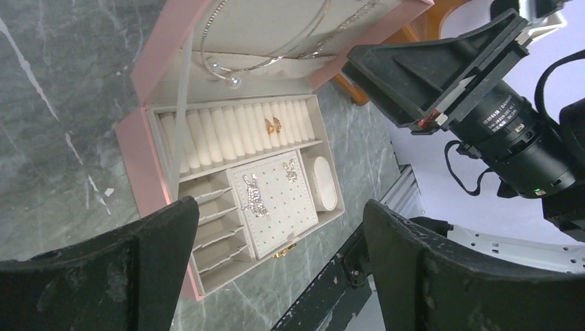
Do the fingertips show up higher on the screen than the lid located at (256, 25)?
No
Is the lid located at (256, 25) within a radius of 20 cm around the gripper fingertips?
Yes
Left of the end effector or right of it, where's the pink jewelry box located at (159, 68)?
Left
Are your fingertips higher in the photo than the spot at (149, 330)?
Yes
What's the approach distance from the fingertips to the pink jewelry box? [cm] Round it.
10 cm
